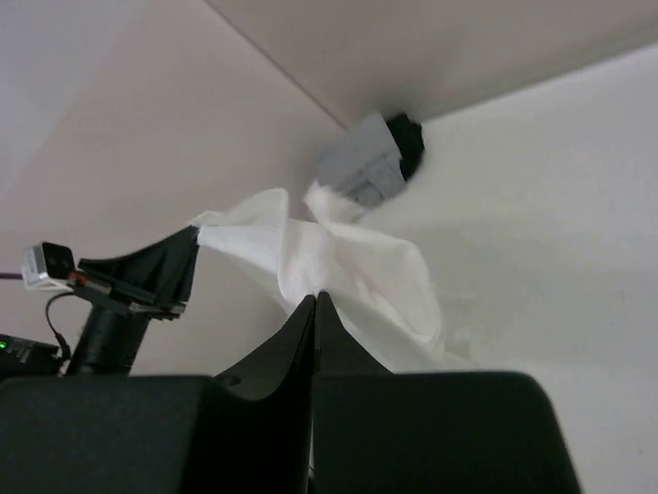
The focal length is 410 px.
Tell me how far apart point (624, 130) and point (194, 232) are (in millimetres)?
538

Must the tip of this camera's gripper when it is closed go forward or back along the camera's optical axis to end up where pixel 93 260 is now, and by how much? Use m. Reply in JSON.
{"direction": "forward", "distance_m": 0.254}

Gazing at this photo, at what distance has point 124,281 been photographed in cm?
39.8

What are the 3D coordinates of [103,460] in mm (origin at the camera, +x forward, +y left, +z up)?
(30, 17, -16)

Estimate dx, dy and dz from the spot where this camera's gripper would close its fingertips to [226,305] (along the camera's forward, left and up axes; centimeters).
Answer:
(73.3, 22.2, -9.9)

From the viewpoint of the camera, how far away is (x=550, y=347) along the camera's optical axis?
1.484 ft

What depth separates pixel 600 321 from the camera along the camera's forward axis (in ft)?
1.40

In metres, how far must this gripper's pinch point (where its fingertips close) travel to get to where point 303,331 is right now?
0.04

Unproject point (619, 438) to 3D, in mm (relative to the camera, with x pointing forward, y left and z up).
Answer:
(370, -267, -174)

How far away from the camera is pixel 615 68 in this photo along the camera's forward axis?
22.16 inches

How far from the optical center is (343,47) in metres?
0.81

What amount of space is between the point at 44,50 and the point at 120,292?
54.4 cm

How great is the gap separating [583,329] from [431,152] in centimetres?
45.0

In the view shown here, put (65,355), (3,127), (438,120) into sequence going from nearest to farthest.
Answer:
(65,355)
(3,127)
(438,120)

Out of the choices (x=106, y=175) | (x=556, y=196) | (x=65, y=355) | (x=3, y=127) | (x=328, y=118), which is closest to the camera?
(x=65, y=355)

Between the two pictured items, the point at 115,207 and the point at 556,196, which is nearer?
the point at 556,196

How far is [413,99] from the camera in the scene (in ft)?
2.83

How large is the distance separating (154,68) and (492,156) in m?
0.65

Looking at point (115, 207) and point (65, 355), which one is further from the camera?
point (115, 207)

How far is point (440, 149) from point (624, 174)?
13.18 inches

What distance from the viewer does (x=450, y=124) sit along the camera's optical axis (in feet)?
2.57

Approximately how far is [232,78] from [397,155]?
1.344 ft

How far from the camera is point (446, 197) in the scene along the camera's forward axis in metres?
0.69

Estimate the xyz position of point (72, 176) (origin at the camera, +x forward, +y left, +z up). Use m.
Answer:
(0.700, 0.452, 0.130)

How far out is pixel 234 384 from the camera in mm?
71

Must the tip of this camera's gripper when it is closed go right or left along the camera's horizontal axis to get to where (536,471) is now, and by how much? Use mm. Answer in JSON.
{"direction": "right", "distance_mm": 20}

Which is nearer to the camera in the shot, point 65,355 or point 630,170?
point 65,355
